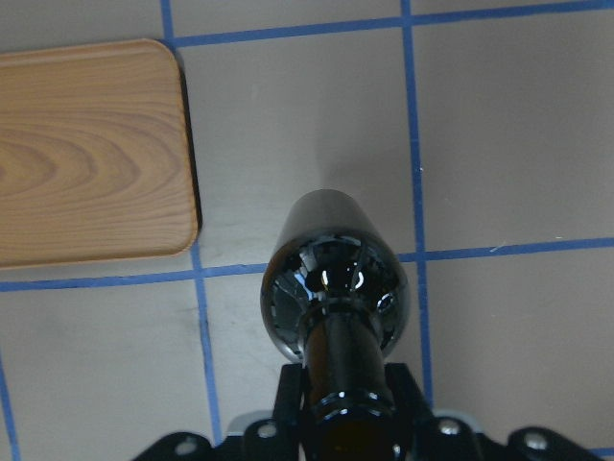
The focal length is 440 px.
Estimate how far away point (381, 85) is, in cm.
45.5
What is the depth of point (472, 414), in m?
0.497
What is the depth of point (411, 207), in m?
0.470
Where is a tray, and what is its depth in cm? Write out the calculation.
Location: (85, 154)
Endpoints: (85, 45), (101, 259)
Span in the image = √((101 - 85)² + (259 - 45)²) = 215 px
Physical span ≈ 22.3 cm
Distance from the camera = focal length × physical span / span in the image = 440 × 22.3 / 215 = 45.6 cm
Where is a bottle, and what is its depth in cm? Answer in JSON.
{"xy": [333, 287], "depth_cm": 19.0}
